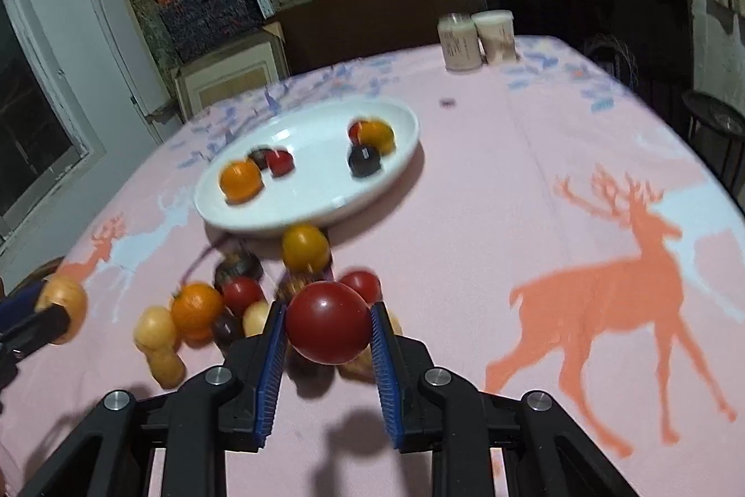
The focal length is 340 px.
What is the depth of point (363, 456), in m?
0.153
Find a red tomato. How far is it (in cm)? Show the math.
Pixel: (329, 322)
Edge pixels: (285, 323), (371, 323)
Size in the image = 371 − 285 = 86 px
Real size ≈ 2.9 cm
Distance = focal length × real size ÷ size in the image = 340 × 2.9 ÷ 86 = 11.5 cm
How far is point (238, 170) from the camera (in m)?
0.355
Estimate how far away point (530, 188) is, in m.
0.257
